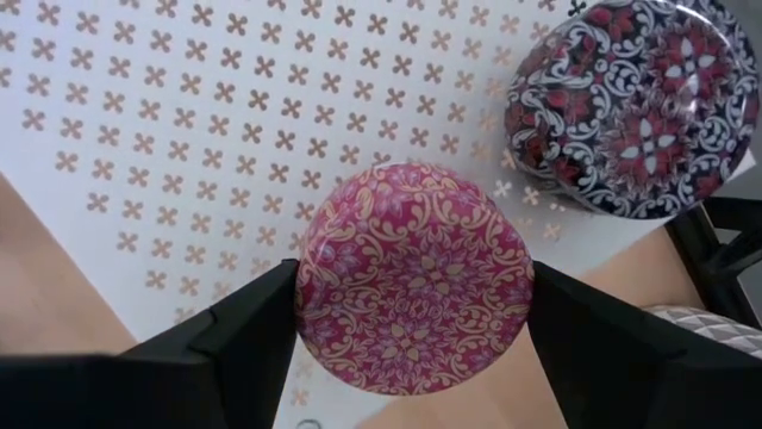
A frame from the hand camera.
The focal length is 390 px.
Q: Give your best guess for how wide the pink holder seen at x=413, y=277 is.
Options: 2.0 cm | 3.3 cm | 5.5 cm
A: 5.5 cm
Q: What's the as-the-crow-flies distance from the purple holder seen at x=631, y=101 to the pink holder seen at x=413, y=277?
Options: 7.2 cm | 11.7 cm | 19.0 cm
A: 7.2 cm
